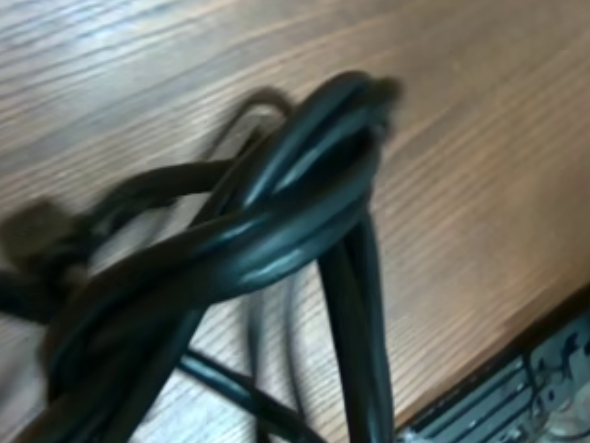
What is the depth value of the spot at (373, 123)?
The depth is 112 millimetres.
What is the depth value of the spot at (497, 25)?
The depth is 414 millimetres.
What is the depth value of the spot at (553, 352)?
The depth is 463 millimetres.
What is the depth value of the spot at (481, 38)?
The depth is 411 millimetres.
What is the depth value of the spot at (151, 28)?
The depth is 339 millimetres.
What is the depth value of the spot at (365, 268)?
The depth is 98 millimetres.
